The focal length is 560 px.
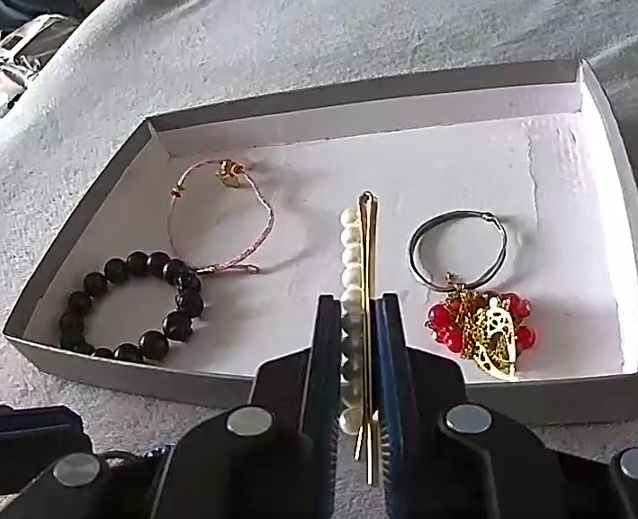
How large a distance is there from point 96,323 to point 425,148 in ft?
0.684

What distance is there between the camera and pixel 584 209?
0.238 metres

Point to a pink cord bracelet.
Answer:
(220,224)

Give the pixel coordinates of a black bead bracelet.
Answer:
(132,301)

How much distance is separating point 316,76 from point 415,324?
245 millimetres

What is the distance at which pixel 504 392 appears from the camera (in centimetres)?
16.6

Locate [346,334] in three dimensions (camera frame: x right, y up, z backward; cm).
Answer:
(0.6, -1.6, -12.0)

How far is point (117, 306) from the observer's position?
0.965 ft

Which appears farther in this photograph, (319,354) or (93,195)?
(93,195)

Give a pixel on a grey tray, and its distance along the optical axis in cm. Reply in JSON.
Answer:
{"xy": [633, 220], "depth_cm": 18.8}

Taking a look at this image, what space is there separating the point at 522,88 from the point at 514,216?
82mm

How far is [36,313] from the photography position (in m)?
0.277

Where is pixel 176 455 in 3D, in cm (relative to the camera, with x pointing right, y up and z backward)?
(-2.1, -2.9, -7.7)

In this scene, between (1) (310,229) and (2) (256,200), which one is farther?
(2) (256,200)

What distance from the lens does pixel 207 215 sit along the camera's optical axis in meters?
0.326

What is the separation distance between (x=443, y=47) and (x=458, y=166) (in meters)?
0.143

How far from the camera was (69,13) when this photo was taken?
1.775 metres

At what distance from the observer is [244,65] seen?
0.454m

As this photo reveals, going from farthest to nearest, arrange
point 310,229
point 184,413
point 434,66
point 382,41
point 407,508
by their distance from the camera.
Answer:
point 382,41
point 434,66
point 310,229
point 184,413
point 407,508

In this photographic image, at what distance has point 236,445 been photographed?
0.078 meters
